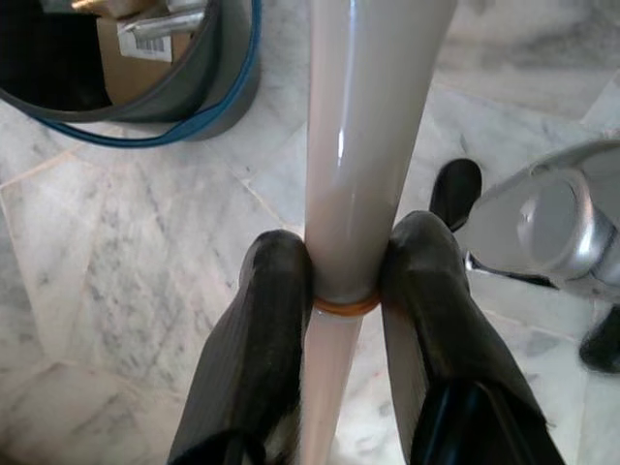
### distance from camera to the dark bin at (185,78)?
About 389mm.

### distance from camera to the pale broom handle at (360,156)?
About 75mm.

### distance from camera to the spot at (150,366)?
About 699mm.

